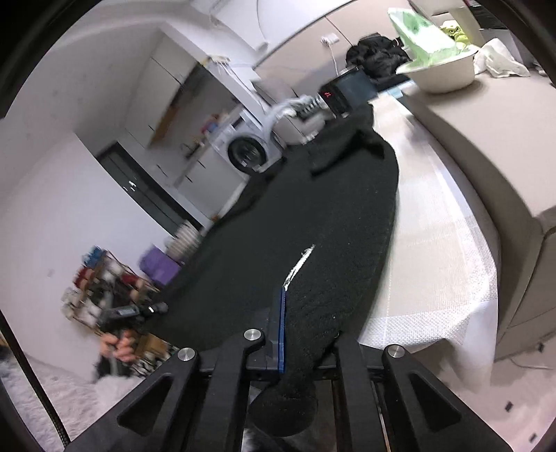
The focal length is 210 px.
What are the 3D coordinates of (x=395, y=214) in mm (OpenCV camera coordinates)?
(98, -22, 177)

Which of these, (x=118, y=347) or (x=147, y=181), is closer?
(x=118, y=347)

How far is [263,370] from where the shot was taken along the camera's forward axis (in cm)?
6.8

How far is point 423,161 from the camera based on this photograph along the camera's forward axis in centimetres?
19.5

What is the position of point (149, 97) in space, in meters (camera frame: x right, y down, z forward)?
(-2.012, -2.058, 2.134)

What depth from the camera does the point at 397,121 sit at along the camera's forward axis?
0.304 metres

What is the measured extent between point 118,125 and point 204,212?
7.597 feet

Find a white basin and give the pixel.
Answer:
(441,73)

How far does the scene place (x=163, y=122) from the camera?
2512 mm

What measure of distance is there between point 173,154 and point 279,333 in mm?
3765

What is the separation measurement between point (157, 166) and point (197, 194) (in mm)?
980

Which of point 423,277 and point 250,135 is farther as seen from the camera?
point 250,135

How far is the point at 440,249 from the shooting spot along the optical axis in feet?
0.404

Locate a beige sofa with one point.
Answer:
[486,146]

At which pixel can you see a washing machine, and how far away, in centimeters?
(250,153), 229.8 centimeters

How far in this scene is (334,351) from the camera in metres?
0.077

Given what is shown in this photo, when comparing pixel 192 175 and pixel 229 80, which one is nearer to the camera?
pixel 229 80

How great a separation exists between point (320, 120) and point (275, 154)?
2.367 ft

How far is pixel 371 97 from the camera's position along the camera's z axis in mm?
860

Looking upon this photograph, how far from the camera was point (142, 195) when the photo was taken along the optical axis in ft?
9.290
